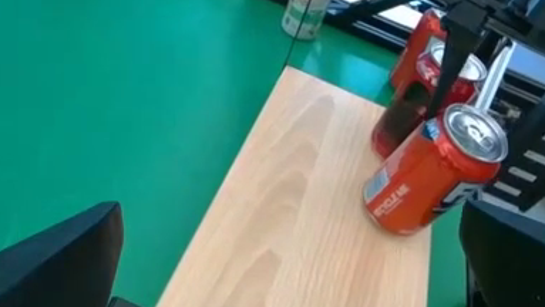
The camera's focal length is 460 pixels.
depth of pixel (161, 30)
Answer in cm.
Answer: 61.3 cm
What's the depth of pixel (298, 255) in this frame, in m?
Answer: 0.378 m
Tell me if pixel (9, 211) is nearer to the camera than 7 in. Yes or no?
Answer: no
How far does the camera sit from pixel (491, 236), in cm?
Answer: 9.8 cm
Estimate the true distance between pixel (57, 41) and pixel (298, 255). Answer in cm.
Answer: 38.9 cm
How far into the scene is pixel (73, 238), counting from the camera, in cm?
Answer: 8.3 cm
